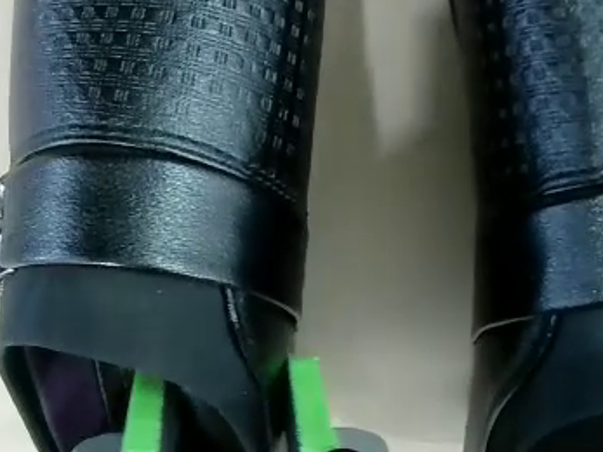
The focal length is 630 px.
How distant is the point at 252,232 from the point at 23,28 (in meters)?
0.07

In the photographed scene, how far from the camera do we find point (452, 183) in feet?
0.64

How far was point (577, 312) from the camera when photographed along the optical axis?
4.34 inches

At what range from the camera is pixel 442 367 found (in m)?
0.23

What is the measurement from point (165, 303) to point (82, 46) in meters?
0.06

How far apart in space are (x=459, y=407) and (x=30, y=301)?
172mm

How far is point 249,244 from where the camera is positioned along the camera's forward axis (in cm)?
12.8

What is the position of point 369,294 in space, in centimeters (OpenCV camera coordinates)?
(2.3, 2.3, 21.4)

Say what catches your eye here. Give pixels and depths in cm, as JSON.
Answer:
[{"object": "gripped shoe", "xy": [169, 103], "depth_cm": 12.2}]

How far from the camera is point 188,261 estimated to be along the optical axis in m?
0.12

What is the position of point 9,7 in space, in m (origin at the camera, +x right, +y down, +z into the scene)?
(-0.092, -0.071, 0.178)

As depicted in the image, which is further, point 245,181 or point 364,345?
point 364,345

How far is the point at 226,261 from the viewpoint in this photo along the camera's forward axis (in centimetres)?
12.4

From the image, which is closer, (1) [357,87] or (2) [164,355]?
(2) [164,355]

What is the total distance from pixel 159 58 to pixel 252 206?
0.04 metres

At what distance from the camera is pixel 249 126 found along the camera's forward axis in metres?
0.13

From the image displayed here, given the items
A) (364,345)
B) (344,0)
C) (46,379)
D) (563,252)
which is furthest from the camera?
(364,345)

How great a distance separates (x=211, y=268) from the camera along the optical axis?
12.2 centimetres
